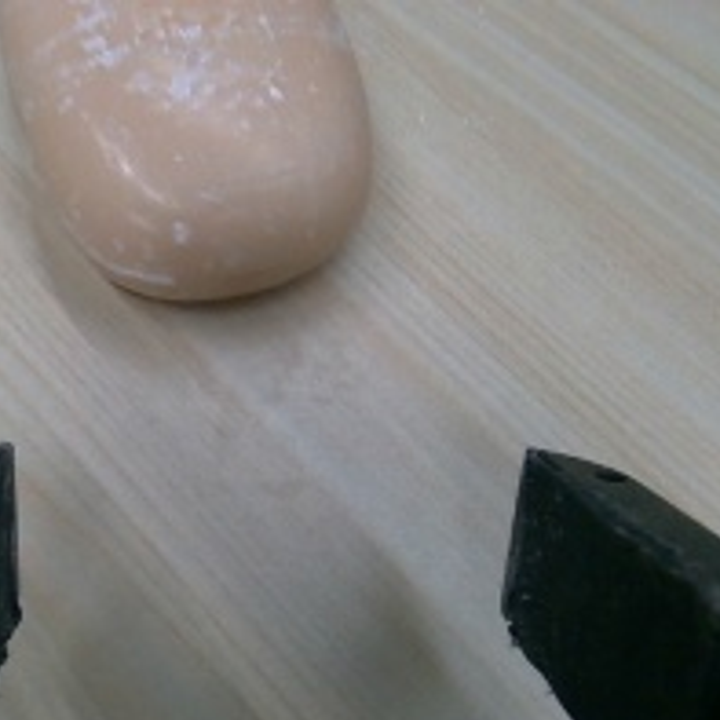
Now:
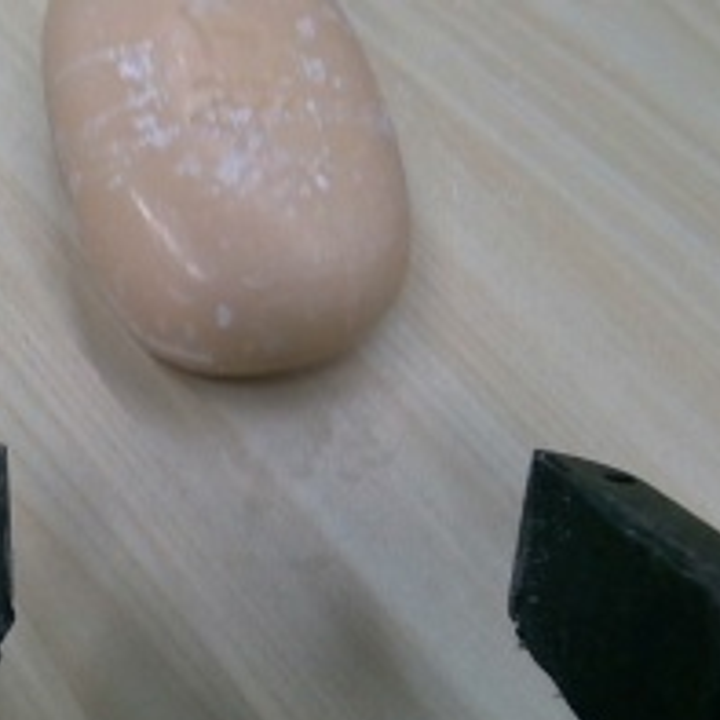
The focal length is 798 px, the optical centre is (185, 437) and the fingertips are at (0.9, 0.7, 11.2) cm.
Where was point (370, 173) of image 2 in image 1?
[327, 84]
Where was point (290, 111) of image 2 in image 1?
[241, 25]
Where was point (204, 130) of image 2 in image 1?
[153, 47]
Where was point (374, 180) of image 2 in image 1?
[331, 92]
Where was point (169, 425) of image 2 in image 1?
[135, 355]
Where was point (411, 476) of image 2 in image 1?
[385, 398]
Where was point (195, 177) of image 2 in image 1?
[146, 93]
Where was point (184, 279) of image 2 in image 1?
[139, 197]
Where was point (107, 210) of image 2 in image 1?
[60, 134]
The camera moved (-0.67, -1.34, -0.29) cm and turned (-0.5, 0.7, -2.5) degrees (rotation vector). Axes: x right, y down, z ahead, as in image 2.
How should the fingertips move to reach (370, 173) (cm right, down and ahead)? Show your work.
In image 1: (327, 84)
Lens distortion: small
With the camera's turn undone = (327, 84) rotated by (0.5, -0.7, 2.5) degrees = (333, 83)
Parallax in y = 83 - 173 = -90 px
Pixels from centre = 83 - 437 = -354 px
Depth = (focal length · move down - pixels from centre · move ahead) / parallax = (798 · (-1.34) - (-354) · (-0.29)) / (-90) = (-1069.32 - 102.66) / (-90) = -1171.98 / (-90) = 13.0 cm
Right of the camera = (x - centre x) · depth / focal length = (370 - 185) · 13.0 / 798 = 3.0 cm
Down from the camera = (y - centre y) · depth / focal length = (173 - 437) · 13.0 / 798 = -4.3 cm
From the fingertips = (right, down, depth) - fingertips = (3.0, -4.3, 13.0) - (0.9, 0.7, 11.2) = (2.1, -5.0, 1.8) cm
Between the fingers? no
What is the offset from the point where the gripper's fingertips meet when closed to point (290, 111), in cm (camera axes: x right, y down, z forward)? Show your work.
In image 1: (241, 25)
Lens distortion: small
With the camera's turn undone = (241, 25) rotated by (0.5, -0.7, 2.5) degrees = (250, 19)
Parallax in y = 19 - 111 = -92 px
Pixels from centre = 19 - 437 = -418 px
Depth = (focal length · move down - pixels from centre · move ahead) / parallax = (798 · (-1.34) - (-418) · (-0.29)) / (-92) = (-1069.32 - 121.22) / (-92) = -1190.54 / (-92) = 12.9 cm
Right of the camera = (x - centre x) · depth / focal length = (290 - 185) · 12.9 / 798 = 1.7 cm
Down from the camera = (y - centre y) · depth / focal length = (111 - 437) · 12.9 / 798 = -5.3 cm
From the fingertips = (right, down, depth) - fingertips = (1.7, -5.3, 12.9) - (0.9, 0.7, 11.2) = (0.8, -6.0, 1.7) cm
Between the fingers? no
